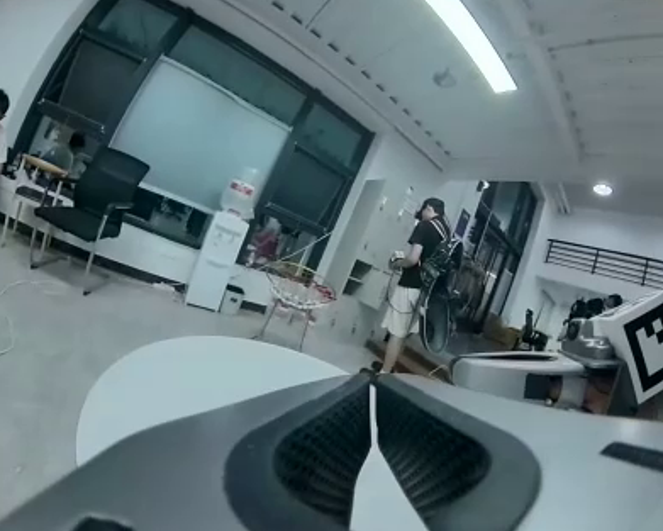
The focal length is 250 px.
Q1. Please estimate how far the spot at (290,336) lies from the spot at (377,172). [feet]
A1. ~7.0 ft

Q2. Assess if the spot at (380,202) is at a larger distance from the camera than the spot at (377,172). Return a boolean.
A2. false

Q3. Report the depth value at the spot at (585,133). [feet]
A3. ~5.2 ft

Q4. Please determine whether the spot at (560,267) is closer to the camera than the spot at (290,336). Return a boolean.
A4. false

